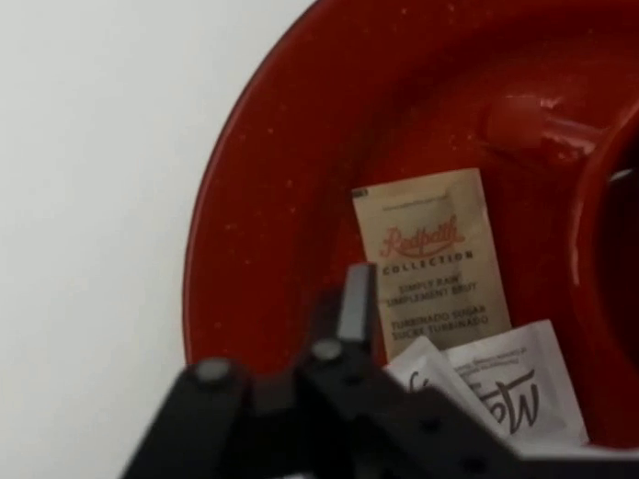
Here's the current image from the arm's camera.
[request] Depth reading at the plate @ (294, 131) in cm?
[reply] 22.1
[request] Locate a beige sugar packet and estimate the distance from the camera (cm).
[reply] (435, 261), 22.2 centimetres
